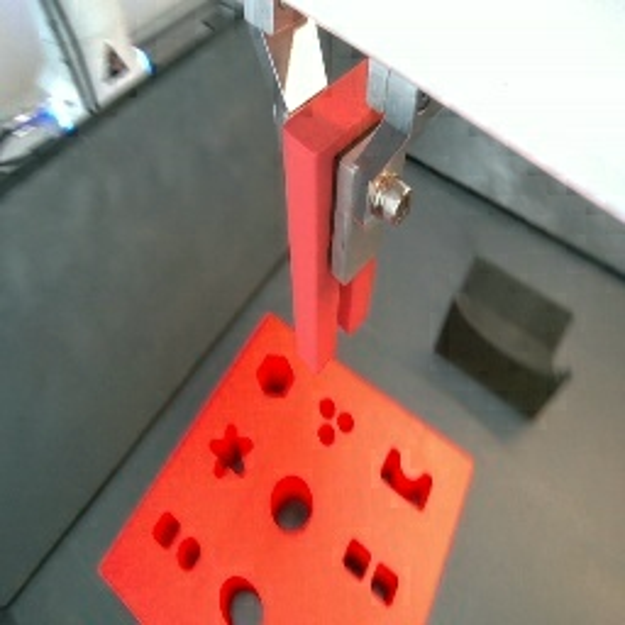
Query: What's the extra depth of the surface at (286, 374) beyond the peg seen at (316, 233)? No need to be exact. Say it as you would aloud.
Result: Twenty-seven centimetres.
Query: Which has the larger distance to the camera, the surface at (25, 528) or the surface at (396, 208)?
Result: The surface at (25, 528).
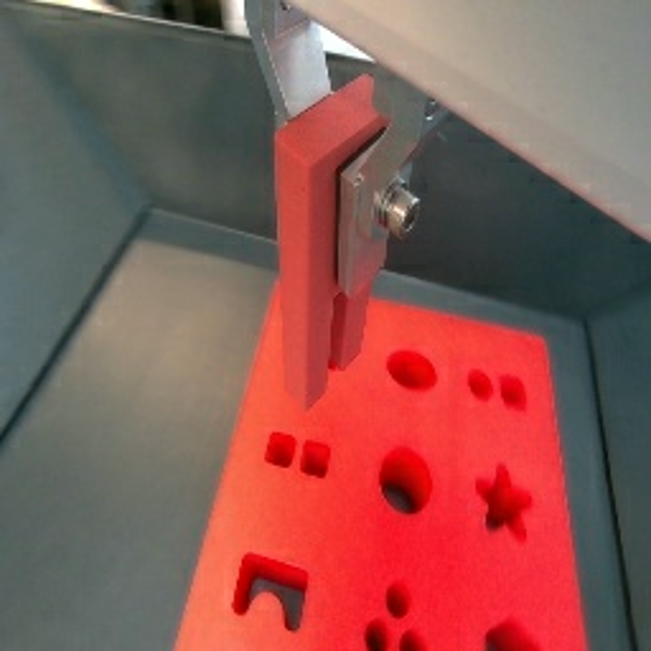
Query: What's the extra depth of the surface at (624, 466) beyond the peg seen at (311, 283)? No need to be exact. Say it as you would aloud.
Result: Eighteen centimetres.
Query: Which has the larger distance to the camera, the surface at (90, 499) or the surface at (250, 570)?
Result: The surface at (90, 499).
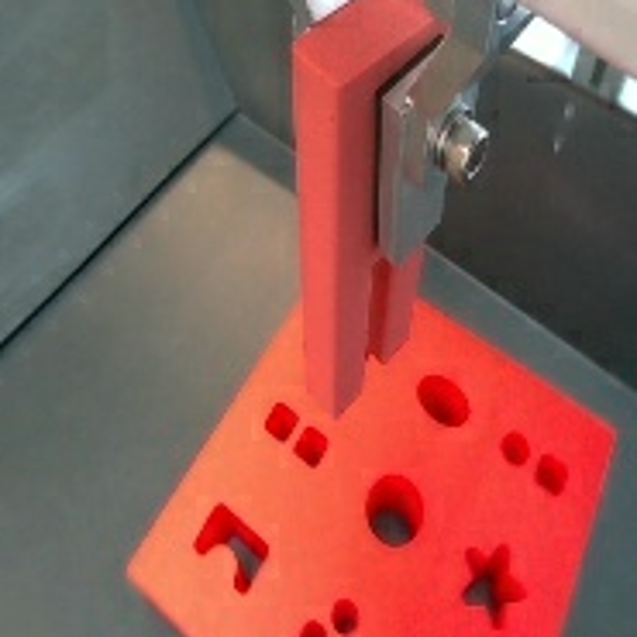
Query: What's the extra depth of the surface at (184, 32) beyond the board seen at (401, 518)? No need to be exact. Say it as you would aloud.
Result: Sixteen centimetres.
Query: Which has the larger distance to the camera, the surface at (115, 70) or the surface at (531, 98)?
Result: The surface at (115, 70).
